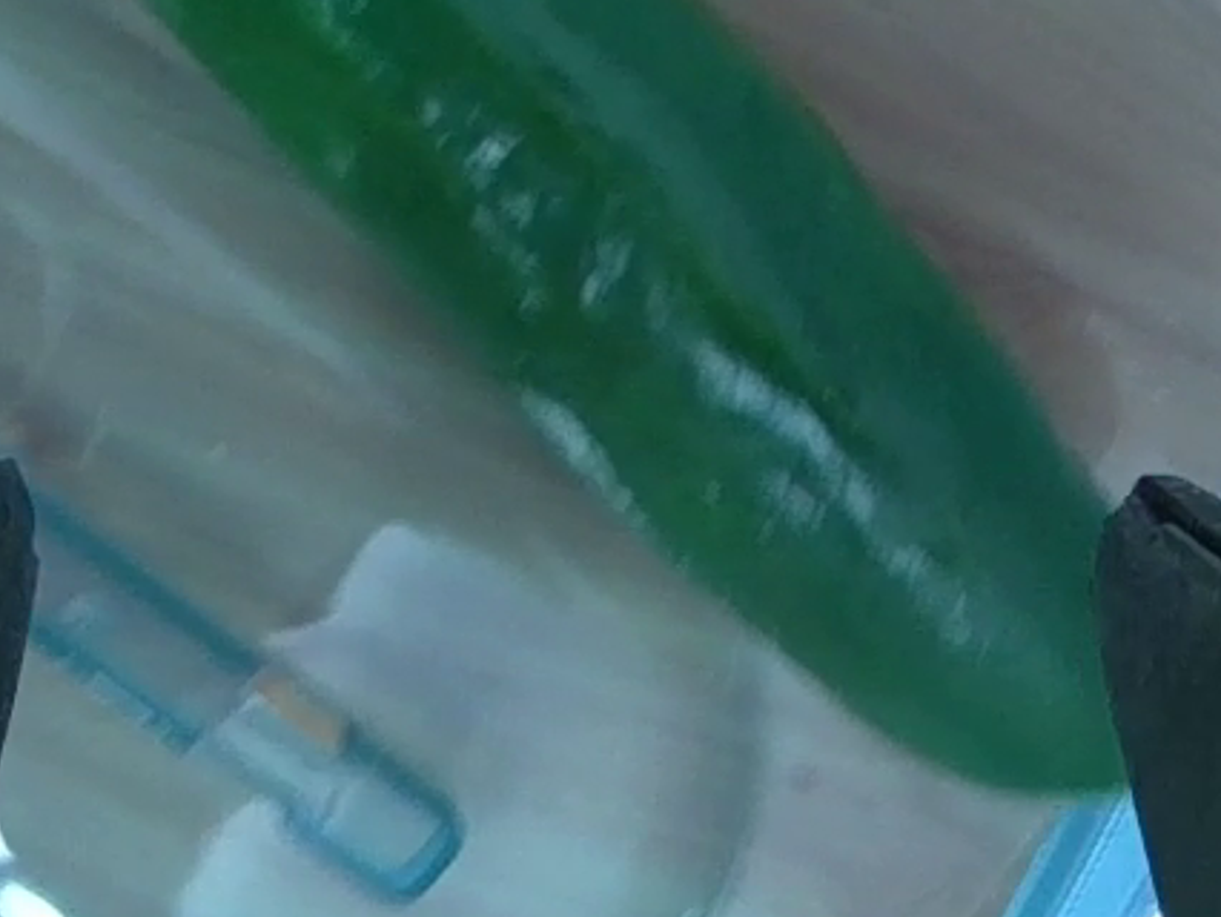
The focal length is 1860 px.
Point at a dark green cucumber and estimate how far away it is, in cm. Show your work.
Location: (497, 78)
Edge pixels: (410, 279), (705, 7)
Span in the image = √((705 − 410)² + (279 − 7)²) = 401 px
Real span ≈ 3.9 cm
Distance = focal length × real span / span in the image = 1860 × 3.9 / 401 = 18.1 cm
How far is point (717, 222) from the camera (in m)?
0.176
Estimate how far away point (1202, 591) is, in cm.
12.5
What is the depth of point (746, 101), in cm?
18.2
